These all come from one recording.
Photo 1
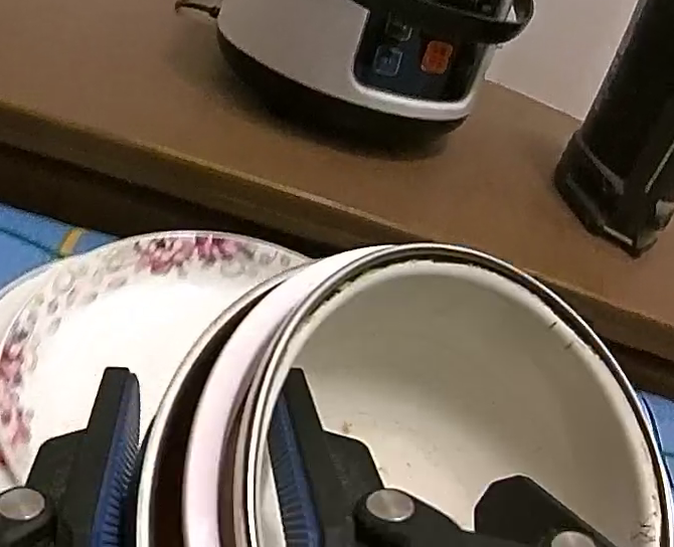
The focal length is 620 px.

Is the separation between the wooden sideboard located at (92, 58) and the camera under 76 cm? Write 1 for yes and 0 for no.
1
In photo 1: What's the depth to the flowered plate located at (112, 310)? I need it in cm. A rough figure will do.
About 27 cm.
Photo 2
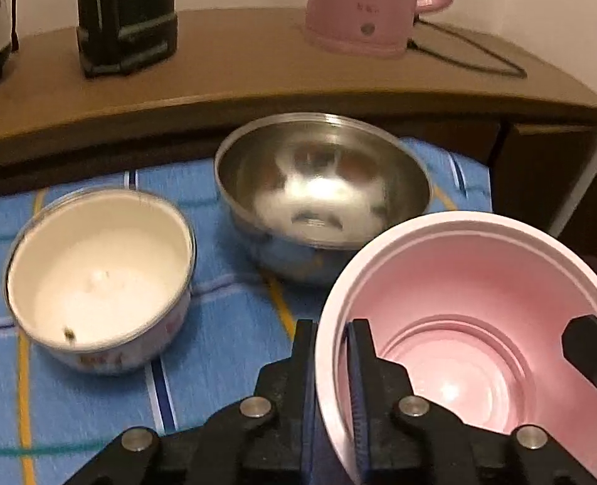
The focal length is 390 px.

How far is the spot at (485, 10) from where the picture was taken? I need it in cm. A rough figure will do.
It's about 72 cm away.
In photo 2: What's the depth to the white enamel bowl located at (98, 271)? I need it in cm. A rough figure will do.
Maybe 22 cm.
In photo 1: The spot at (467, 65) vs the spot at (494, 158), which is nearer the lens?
The spot at (467, 65) is closer to the camera.
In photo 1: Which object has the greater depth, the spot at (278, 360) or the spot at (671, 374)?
The spot at (671, 374) is further away.
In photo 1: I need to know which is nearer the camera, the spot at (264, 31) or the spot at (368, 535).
Closer: the spot at (368, 535)
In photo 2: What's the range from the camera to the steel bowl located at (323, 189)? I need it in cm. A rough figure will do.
Roughly 25 cm.
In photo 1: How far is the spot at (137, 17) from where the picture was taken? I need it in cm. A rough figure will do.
The depth is 50 cm.
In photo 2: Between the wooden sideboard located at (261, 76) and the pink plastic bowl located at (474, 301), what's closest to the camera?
That's the pink plastic bowl.
